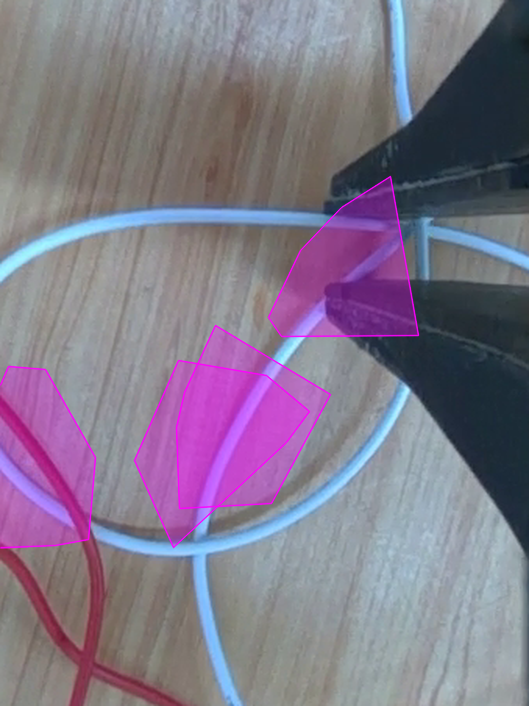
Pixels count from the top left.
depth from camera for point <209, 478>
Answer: Depth: 149 mm.
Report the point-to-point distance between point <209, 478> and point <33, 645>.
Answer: The distance is about 34 mm.
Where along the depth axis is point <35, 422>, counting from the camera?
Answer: It's 142 mm away.
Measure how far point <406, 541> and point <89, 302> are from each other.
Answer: About 63 mm.
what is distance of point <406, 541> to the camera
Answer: Point <406, 541> sits about 163 mm away.
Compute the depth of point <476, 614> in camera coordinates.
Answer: 168 mm from the camera.
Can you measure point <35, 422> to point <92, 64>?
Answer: About 51 mm, straight-line.
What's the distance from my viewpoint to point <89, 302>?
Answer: Point <89, 302> sits about 142 mm away.
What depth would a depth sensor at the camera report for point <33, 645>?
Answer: 147 mm, roughly.
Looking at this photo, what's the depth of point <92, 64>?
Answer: 137 mm.
